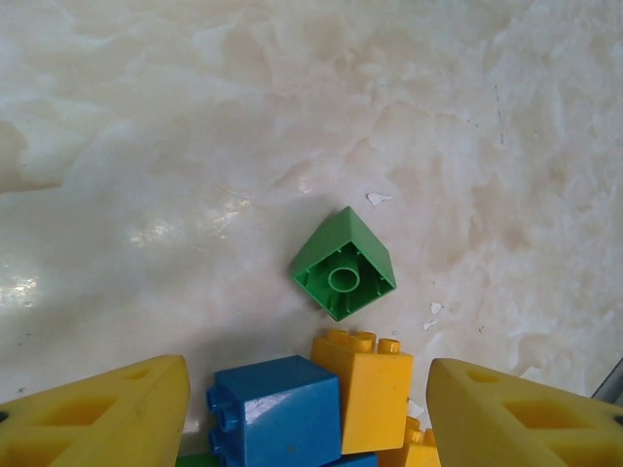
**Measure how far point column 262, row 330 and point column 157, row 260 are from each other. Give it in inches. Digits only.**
2.1

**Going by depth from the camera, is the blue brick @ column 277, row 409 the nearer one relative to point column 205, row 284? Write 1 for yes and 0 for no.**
1

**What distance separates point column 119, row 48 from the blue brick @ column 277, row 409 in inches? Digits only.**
5.5

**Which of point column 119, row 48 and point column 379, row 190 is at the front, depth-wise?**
point column 119, row 48

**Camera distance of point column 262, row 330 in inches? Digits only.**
6.4

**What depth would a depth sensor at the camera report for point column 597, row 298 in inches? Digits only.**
11.9

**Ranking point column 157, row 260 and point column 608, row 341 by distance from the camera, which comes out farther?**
point column 608, row 341

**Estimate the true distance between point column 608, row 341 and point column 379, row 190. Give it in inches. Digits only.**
10.4

